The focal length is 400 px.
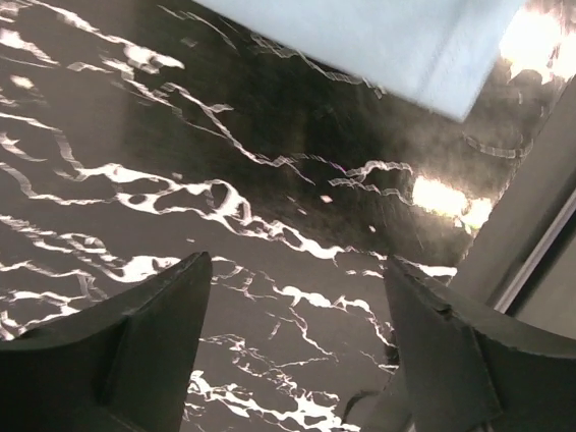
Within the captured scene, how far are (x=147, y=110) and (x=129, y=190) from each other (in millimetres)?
49

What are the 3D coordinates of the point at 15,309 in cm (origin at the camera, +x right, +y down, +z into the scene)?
(-19.4, 6.7, 28.8)

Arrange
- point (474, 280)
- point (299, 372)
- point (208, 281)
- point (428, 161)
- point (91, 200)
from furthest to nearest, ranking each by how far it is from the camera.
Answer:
point (299, 372) > point (91, 200) > point (474, 280) > point (428, 161) > point (208, 281)

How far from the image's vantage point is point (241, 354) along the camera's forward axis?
0.267 metres

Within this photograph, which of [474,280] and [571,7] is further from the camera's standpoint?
[474,280]

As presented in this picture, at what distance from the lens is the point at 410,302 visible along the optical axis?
12.3 cm

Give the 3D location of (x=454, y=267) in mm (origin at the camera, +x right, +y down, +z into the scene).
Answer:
(93, 29, 217)

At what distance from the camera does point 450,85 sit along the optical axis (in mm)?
181

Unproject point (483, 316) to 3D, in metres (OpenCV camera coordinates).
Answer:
(0.045, 0.023, 0.089)

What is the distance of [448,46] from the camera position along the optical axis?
175 mm

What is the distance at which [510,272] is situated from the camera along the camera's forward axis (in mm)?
213

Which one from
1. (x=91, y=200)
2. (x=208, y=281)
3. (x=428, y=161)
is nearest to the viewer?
(x=208, y=281)

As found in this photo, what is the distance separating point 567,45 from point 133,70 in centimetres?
20.6

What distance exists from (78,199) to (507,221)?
9.62 inches

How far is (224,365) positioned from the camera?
0.898 ft

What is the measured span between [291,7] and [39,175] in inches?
6.98

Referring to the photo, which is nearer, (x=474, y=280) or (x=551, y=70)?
(x=551, y=70)

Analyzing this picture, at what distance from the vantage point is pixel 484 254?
211mm

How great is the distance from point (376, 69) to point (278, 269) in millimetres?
123

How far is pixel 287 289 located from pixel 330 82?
0.401 ft

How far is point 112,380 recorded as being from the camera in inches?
3.10

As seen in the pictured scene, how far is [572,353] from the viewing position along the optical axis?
63 millimetres

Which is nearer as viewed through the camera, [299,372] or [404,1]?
[404,1]
